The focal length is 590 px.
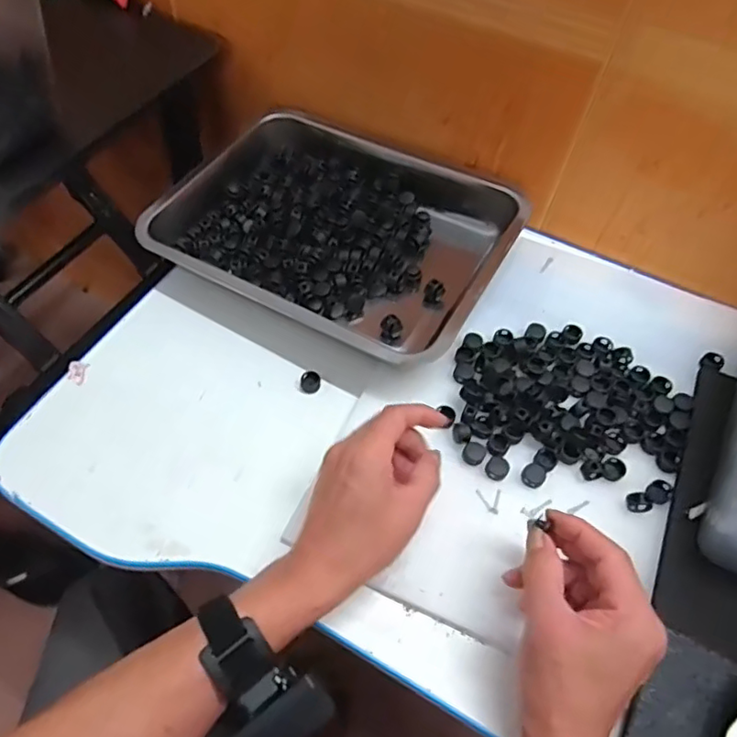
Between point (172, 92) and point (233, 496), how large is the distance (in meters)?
0.41

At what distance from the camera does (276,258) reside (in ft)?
1.83

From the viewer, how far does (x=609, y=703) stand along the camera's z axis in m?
0.32

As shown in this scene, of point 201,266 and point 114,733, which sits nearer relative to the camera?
point 114,733

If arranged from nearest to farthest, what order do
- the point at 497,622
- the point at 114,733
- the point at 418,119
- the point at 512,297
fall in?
the point at 114,733
the point at 497,622
the point at 512,297
the point at 418,119

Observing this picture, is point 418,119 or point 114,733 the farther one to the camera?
point 418,119

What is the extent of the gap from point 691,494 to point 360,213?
0.38 meters

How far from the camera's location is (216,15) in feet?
2.08

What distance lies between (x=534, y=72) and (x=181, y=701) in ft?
1.79

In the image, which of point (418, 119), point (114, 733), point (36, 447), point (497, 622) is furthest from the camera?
point (418, 119)

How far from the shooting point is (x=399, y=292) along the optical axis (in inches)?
22.01

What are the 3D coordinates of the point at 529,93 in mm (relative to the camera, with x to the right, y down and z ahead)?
(142, -243, 536)

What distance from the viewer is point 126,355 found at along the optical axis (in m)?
0.51

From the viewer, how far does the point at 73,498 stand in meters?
0.44

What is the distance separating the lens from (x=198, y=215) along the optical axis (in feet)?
2.00

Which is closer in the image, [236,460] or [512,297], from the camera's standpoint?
[236,460]

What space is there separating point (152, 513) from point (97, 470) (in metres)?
0.06

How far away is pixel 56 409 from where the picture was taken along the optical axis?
47.7 cm

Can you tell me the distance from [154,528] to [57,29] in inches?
21.31

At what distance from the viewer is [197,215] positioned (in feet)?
2.00

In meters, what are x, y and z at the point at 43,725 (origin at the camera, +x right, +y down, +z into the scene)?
(-0.167, 0.184, 0.289)

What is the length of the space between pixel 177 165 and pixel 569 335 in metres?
0.44

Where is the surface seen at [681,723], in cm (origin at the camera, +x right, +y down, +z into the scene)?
(19.2, 21.8, 36.4)
